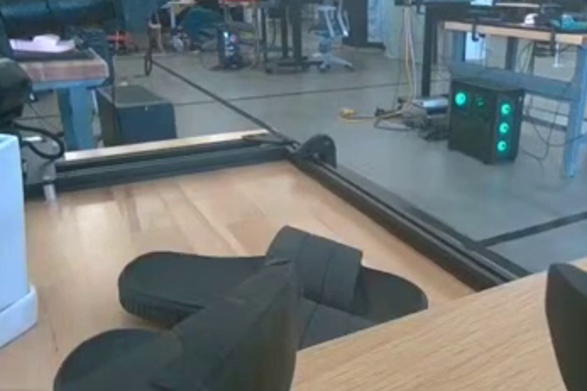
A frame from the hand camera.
how far left or right do the fingers have to go to be in line with the strap at (327, 261)
Give it in inches. left: 1.7 inches
